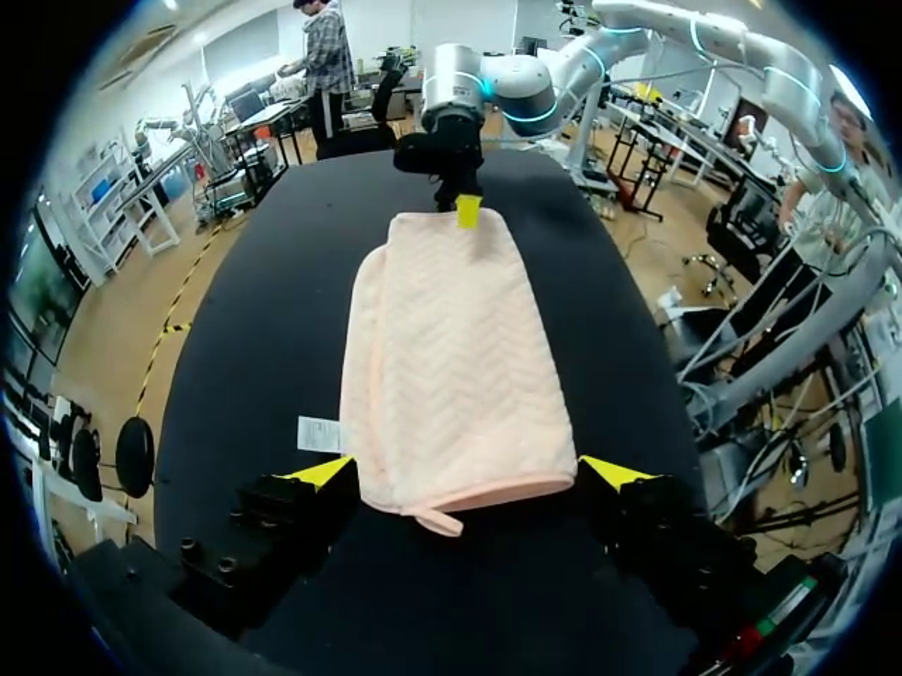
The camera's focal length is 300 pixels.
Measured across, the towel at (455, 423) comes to 203 millimetres.
